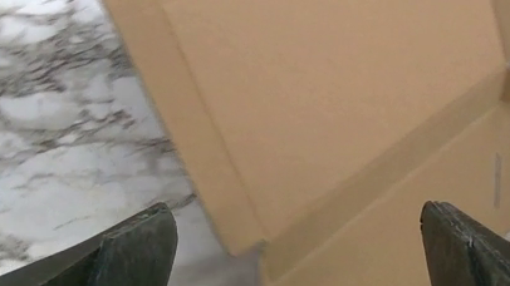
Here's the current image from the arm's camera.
Prompt: How far would my fingertips travel in a straight line to get to the box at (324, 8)? Give it in meters.
Response: 0.111

